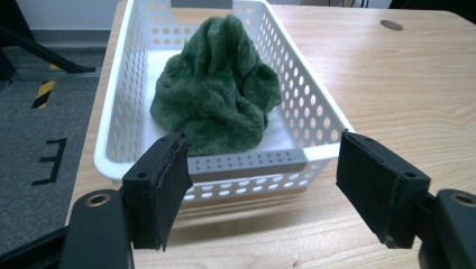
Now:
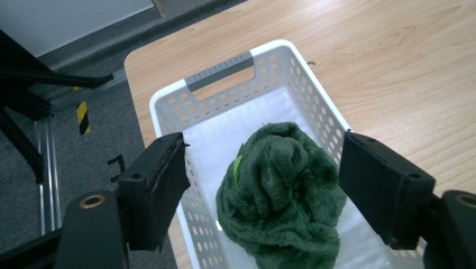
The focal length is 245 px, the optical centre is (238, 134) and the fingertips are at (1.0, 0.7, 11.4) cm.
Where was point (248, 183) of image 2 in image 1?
[195, 44]
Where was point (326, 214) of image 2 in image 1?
[257, 103]
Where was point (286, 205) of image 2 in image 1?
[223, 68]
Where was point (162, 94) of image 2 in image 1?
out of view
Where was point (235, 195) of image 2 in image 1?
[178, 57]
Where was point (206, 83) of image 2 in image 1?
[187, 5]
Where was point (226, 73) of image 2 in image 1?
[207, 4]
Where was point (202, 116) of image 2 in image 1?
[171, 43]
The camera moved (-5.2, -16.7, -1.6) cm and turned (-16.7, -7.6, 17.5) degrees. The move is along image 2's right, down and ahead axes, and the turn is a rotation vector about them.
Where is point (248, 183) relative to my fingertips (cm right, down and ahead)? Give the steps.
Same point in image 1: (195, 44)
Lens distortion: small
Corrected for the turn = (195, 44) rotated by (16.7, 7.6, -17.5) degrees = (183, -29)
Shift in y = -29 − 183 = -212 px
Pixels from centre = -29 − 134 = -163 px
Depth = (focal length × move down − pixels from centre × move ahead) / shift = (245 × (-16.7) − (-163) × (-1.6)) / (-212) = (-4091.5 − 260.8) / (-212) = -4352.3 / (-212) = 20.5 cm
Right of the camera = (x − centre x) × depth / focal length = (248 − 238) × 20.5 / 245 = 0.8 cm
Down from the camera = (y − centre y) × depth / focal length = (183 − 134) × 20.5 / 245 = 4.1 cm
From the fingertips = (right, down, depth) − fingertips = (0.8, 4.1, 20.5) − (1.0, 0.7, 11.4) = (-0.2, 3.4, 9.1) cm
Would closing now pinch that exact spot? no
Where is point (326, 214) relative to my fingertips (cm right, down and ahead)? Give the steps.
Same point in image 1: (257, 103)
Lens distortion: small
Corrected for the turn = (257, 103) rotated by (16.7, 7.6, -17.5) degrees = (270, 15)
Shift in y = 15 − 214 = -199 px
Pixels from centre = 15 − 134 = -119 px
Depth = (focal length × move down − pixels from centre × move ahead) / shift = (245 × (-16.7) − (-119) × (-1.6)) / (-199) = (-4091.5 − 190.4) / (-199) = -4281.9 / (-199) = 21.5 cm
Right of the camera = (x − centre x) × depth / focal length = (326 − 238) × 21.5 / 245 = 7.7 cm
Down from the camera = (y − centre y) × depth / focal length = (214 − 134) × 21.5 / 245 = 7.0 cm
From the fingertips = (right, down, depth) − fingertips = (7.7, 7.0, 21.5) − (1.0, 0.7, 11.4) = (6.7, 6.3, 10.1) cm
Would closing now pinch that exact spot? no
